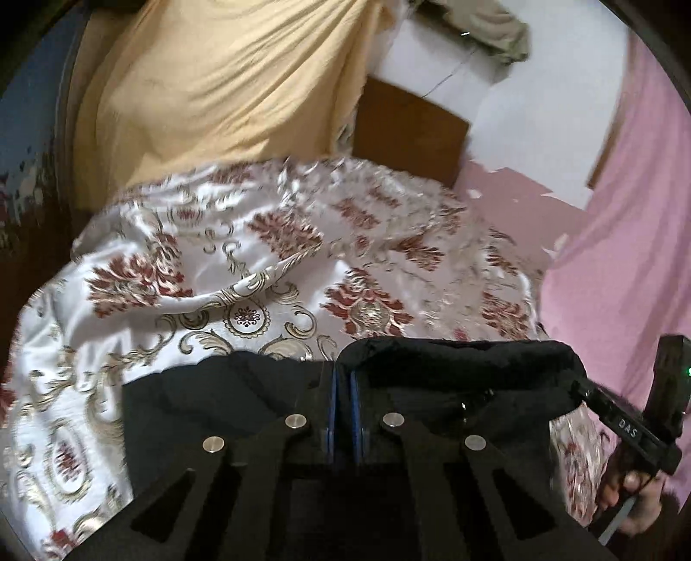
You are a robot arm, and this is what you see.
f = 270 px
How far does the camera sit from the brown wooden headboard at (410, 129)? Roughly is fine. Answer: 4 ft
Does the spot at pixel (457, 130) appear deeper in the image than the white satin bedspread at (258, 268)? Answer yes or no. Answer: yes
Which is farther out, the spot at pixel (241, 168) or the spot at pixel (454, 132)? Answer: the spot at pixel (454, 132)
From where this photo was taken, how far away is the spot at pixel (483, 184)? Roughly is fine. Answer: 4 ft
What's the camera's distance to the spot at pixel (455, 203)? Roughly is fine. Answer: 4 ft
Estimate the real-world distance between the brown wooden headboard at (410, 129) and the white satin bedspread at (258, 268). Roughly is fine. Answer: 4 ft
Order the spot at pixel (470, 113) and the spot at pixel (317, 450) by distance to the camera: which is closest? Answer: the spot at pixel (317, 450)
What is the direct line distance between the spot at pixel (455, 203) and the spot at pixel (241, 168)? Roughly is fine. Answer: 3 ft
